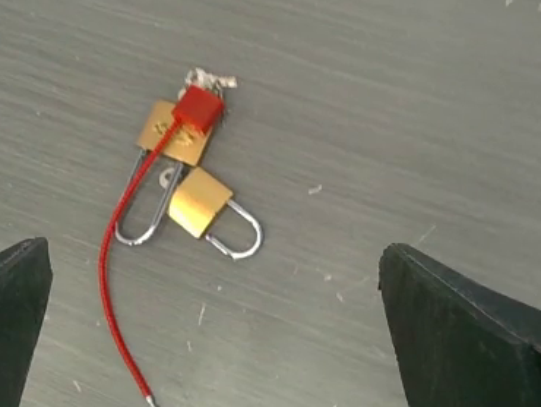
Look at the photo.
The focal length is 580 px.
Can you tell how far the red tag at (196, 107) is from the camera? 0.465m, roughly.
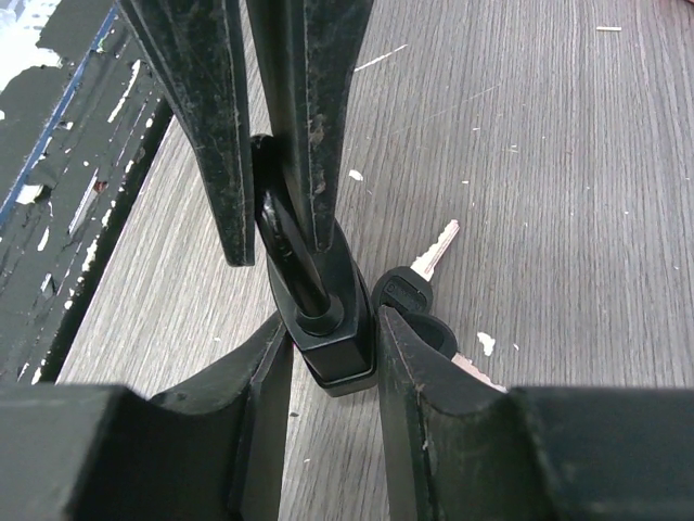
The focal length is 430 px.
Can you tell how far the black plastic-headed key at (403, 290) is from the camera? 0.194m, roughly.
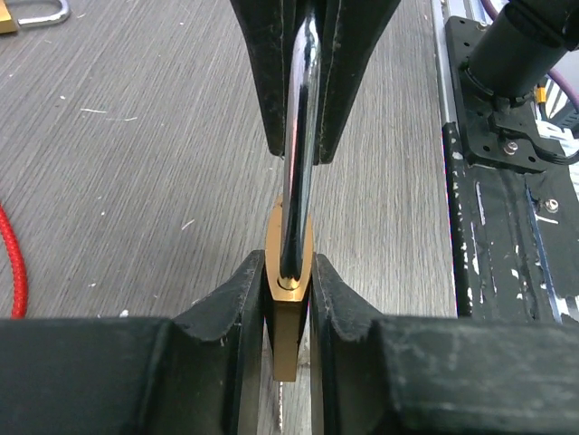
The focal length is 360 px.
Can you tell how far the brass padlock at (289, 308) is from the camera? 0.104m, roughly.
